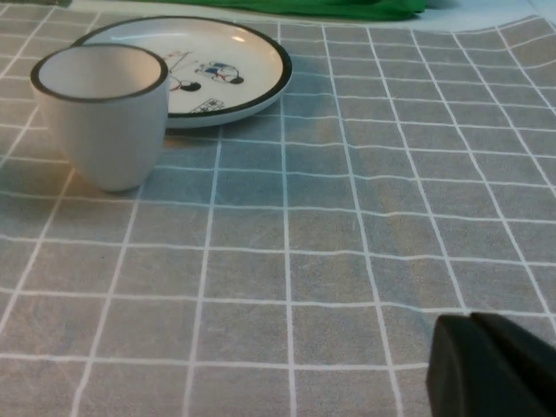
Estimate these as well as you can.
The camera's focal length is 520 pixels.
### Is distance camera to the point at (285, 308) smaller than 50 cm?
Yep.

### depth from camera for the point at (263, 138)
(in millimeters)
Approximately 387 mm.

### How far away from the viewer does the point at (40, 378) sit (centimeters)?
Approximately 23.3 cm.

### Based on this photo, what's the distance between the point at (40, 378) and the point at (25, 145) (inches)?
Approximately 7.4 in.

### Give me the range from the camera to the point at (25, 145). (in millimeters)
Approximately 362 mm.

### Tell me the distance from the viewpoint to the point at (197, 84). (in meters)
Approximately 0.432 m.

